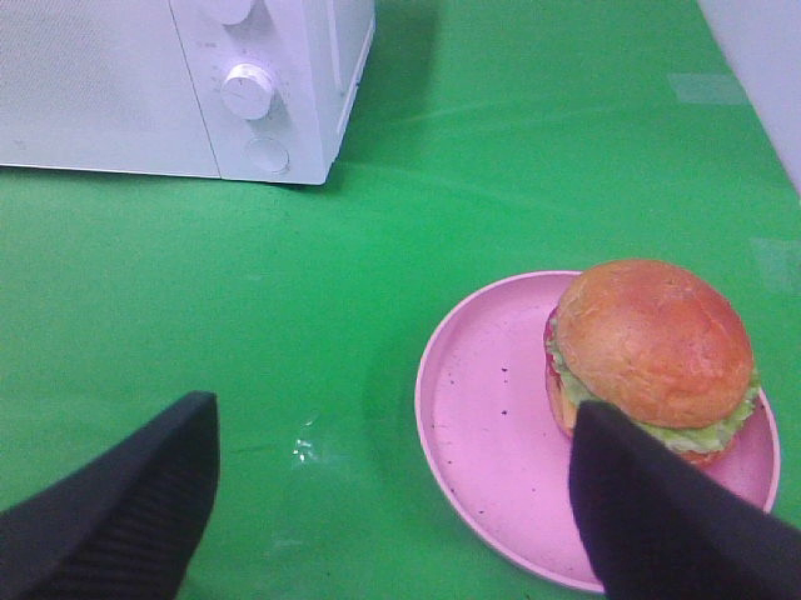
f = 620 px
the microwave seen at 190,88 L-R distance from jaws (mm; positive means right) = -150
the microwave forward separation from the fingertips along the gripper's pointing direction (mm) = 395
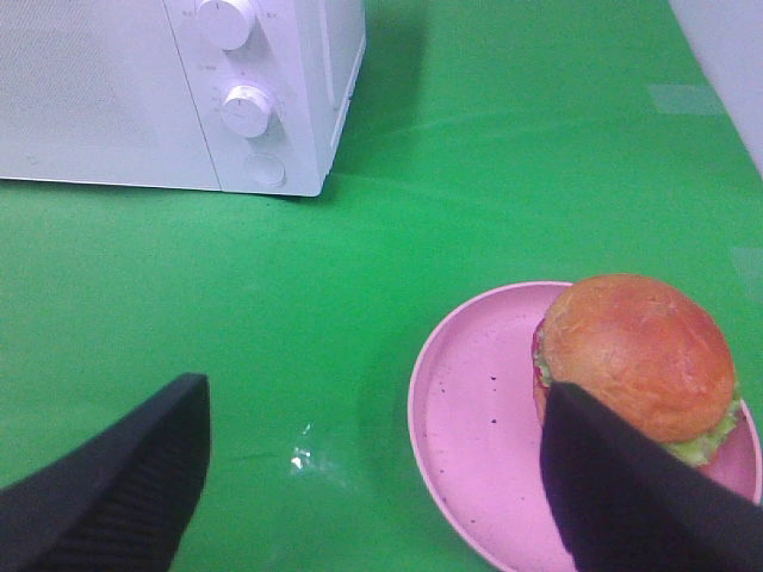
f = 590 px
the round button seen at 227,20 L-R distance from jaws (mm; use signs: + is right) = -96
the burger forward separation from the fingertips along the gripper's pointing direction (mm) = 170
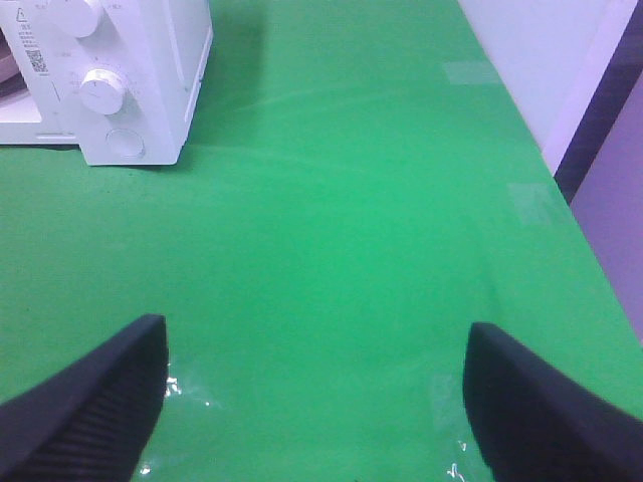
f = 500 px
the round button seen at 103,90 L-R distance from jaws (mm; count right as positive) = -180
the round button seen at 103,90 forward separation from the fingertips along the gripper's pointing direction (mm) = 350
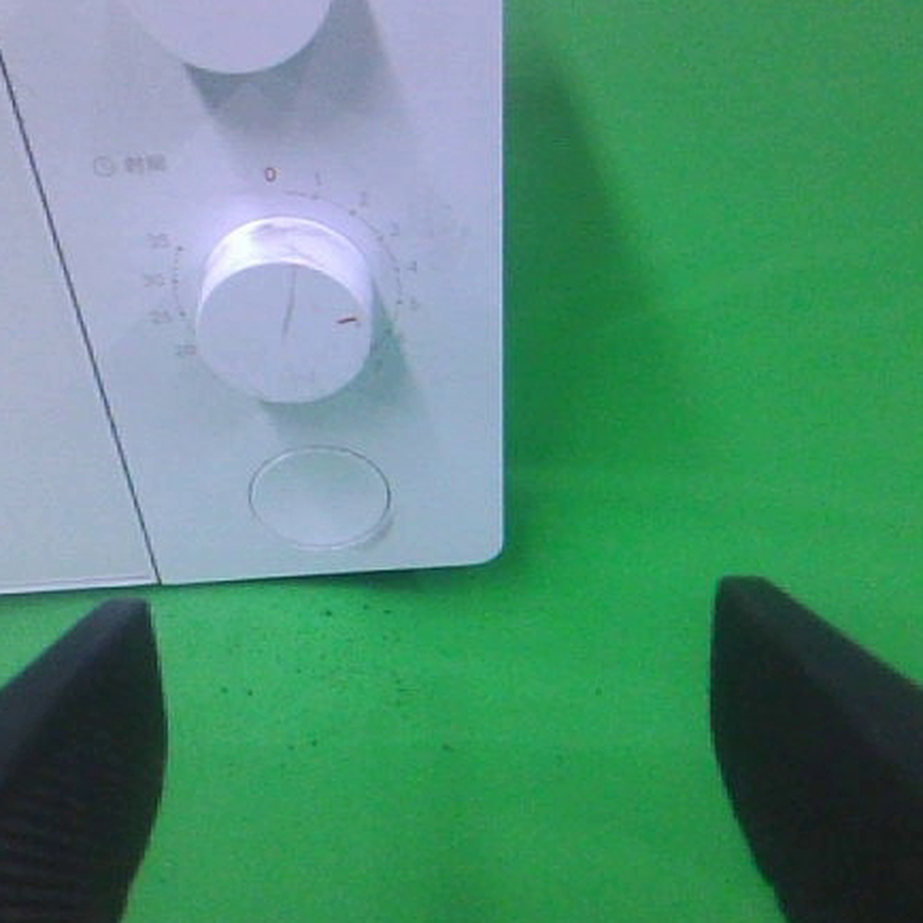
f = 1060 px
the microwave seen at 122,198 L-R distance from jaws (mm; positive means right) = -58
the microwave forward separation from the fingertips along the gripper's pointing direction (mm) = 117
